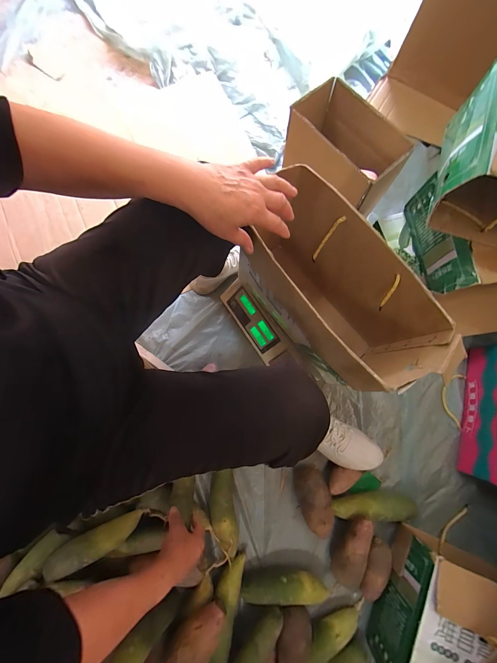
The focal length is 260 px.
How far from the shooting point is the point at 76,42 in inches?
38.26

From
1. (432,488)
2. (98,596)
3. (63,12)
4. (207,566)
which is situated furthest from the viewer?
(63,12)

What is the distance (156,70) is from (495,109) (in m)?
1.025

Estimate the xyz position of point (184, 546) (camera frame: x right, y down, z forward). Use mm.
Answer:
(-107, 359, 432)

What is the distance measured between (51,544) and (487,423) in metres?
1.046

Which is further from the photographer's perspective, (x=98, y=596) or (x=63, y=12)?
(x=63, y=12)

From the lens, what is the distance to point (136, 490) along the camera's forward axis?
36.4cm

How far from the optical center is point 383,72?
3.107 ft

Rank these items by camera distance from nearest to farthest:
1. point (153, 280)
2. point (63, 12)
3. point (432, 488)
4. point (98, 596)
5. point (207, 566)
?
1. point (98, 596)
2. point (153, 280)
3. point (207, 566)
4. point (432, 488)
5. point (63, 12)

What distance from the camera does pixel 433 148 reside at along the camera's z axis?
0.867 metres

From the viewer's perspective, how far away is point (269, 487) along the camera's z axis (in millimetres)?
666

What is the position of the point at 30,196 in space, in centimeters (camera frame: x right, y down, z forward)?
(-64.9, -40.3, 77.1)

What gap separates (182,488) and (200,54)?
138.7 centimetres

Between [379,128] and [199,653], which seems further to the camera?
[379,128]

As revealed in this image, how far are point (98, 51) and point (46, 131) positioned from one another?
117.3cm

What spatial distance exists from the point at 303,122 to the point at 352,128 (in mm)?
172

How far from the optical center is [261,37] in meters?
0.955

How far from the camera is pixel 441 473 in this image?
68.9cm

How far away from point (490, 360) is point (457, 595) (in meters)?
0.525

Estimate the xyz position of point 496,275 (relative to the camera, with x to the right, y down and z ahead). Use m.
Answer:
(0.483, -0.109, 0.504)

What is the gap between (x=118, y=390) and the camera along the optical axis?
12.93 inches

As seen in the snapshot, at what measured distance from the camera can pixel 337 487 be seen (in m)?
0.626

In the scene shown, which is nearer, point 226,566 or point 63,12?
point 226,566
